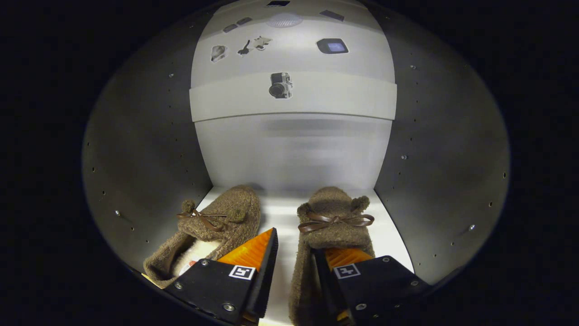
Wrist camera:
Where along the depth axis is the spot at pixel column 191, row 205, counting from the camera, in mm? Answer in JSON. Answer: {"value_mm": 143}
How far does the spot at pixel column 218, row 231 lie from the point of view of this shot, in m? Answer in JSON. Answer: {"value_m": 0.114}
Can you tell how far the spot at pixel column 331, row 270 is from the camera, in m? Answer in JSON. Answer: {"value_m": 0.068}
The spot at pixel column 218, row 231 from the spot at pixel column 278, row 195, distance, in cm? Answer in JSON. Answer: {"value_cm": 16.1}
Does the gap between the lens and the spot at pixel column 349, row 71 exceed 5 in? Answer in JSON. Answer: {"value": true}
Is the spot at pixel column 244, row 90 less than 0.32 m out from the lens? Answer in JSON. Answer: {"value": true}
